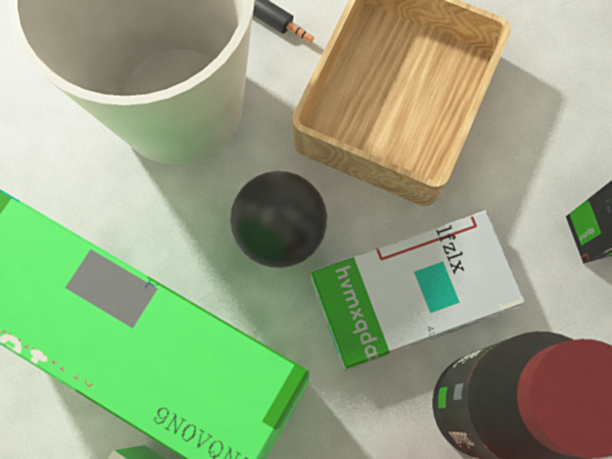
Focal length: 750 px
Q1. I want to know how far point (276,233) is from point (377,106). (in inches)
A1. approx. 3.4 in

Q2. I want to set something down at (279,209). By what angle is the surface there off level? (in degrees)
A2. approx. 7°

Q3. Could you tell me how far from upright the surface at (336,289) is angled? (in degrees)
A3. approx. 90°

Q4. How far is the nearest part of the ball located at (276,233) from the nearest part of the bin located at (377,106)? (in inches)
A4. approx. 0.6 in

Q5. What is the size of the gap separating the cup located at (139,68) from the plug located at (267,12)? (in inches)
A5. approx. 1.0 in

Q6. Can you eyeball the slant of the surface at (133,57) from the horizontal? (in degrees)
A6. approx. 82°

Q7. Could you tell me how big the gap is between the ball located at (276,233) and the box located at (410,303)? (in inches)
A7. approx. 0.2 in

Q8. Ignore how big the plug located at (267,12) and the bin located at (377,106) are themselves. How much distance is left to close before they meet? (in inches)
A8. approx. 0.4 in

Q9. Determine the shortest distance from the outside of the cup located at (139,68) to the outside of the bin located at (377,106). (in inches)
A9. approx. 0.9 in

